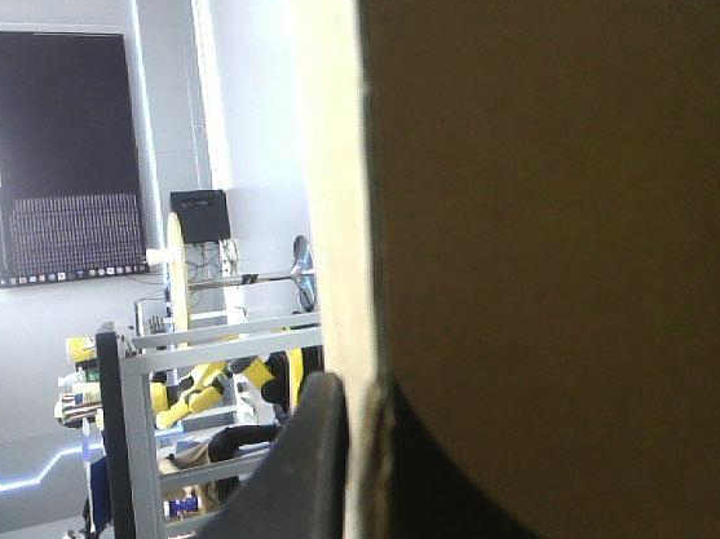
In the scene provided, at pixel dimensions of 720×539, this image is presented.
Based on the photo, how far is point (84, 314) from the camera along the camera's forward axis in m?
4.58

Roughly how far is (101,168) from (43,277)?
2.834 ft

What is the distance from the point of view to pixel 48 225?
4.47 meters

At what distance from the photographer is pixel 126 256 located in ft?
15.27

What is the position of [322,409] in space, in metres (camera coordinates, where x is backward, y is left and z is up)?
(-0.100, 0.006, -0.022)

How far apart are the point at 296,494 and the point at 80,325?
492.1cm

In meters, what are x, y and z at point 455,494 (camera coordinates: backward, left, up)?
(-0.078, -0.011, -0.027)

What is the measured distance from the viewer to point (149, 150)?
4.66 m

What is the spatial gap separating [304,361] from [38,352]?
7.781ft

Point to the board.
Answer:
[560, 232]

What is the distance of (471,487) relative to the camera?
3.12 inches

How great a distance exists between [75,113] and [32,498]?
271.9 cm

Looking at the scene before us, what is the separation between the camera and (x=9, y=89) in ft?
14.15

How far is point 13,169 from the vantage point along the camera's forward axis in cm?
437.2

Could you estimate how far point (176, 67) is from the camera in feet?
15.36

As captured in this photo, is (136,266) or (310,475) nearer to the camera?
(310,475)

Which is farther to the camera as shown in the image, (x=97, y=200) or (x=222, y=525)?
(x=97, y=200)

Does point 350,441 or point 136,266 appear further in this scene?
point 136,266
